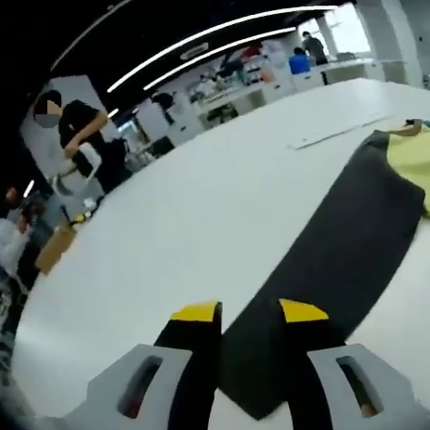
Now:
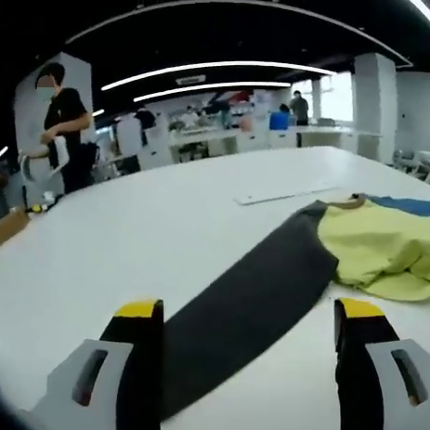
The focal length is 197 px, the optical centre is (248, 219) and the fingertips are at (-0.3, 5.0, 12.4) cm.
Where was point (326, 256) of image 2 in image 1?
[409, 187]
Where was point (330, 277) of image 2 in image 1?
[418, 210]
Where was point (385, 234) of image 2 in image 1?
out of view
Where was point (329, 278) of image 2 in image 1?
[417, 212]
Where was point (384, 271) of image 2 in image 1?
out of view
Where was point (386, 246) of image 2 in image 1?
out of view
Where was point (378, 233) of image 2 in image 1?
out of view
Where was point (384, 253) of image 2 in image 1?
out of view
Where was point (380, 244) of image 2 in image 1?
out of view
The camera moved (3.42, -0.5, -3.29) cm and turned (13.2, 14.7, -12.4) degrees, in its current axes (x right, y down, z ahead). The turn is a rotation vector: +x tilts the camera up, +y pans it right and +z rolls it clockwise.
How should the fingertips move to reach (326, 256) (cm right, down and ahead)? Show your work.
In image 1: (409, 187)
Lens distortion: too large to triangulate
Depth ≈ 26.5 cm
Right of the camera ≈ 11.3 cm
Down from the camera ≈ 5.3 cm
Offset = (right, down, depth) - fingertips = (11.3, 5.3, 26.5) - (-0.3, 5.0, 12.4) = (11.6, 0.3, 14.1) cm
Between the fingers? no
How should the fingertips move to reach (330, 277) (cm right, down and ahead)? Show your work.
In image 1: (418, 210)
Lens distortion: too large to triangulate
Depth ≈ 23.2 cm
Right of the camera ≈ 10.6 cm
Down from the camera ≈ 7.4 cm
Offset = (right, down, depth) - fingertips = (10.6, 7.4, 23.2) - (-0.3, 5.0, 12.4) = (10.9, 2.4, 10.8) cm
Between the fingers? no
